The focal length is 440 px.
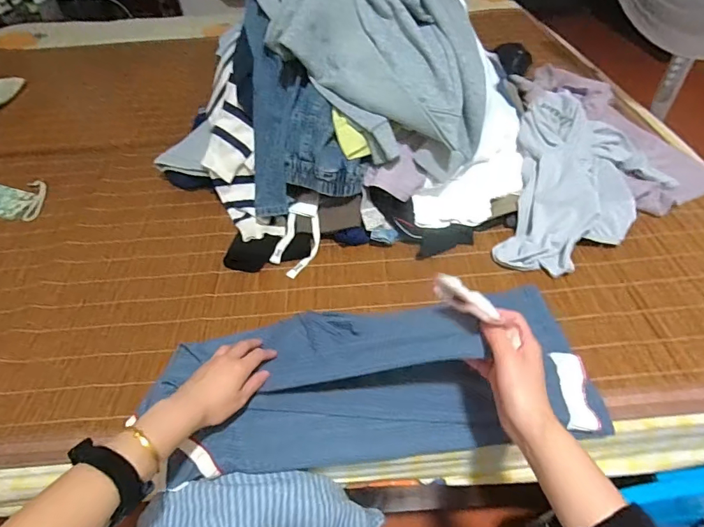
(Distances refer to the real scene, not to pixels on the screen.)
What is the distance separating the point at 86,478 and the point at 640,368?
2.059 ft

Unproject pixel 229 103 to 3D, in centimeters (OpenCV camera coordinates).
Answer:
(-22.3, -29.1, 79.2)

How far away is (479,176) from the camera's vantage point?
0.804 m

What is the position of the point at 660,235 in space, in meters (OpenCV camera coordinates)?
(0.505, -0.046, 0.721)

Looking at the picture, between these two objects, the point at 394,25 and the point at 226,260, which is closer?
the point at 394,25

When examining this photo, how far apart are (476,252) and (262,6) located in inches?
22.34

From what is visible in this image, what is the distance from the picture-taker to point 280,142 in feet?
2.360

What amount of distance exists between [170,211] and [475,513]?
83.4cm

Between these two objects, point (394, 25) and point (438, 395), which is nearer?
point (438, 395)

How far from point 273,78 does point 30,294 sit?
1.807 ft

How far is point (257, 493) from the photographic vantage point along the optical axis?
49.8 cm

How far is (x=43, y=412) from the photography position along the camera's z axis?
56.9cm

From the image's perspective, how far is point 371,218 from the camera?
75.4cm

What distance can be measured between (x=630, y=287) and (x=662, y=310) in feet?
0.170

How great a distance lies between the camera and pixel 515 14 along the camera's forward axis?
1339mm

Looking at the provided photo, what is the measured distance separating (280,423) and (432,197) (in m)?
0.466

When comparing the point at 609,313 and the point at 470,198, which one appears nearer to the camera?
the point at 609,313

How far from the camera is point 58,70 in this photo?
1336 millimetres

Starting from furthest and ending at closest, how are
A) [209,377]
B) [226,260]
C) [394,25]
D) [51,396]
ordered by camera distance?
[226,260], [394,25], [51,396], [209,377]

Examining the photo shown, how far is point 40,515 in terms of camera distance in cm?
33.2

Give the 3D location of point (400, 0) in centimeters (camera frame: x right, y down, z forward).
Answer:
(7.4, -40.1, 66.7)

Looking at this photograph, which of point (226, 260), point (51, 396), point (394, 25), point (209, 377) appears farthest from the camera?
point (226, 260)

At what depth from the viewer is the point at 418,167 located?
72.7 centimetres
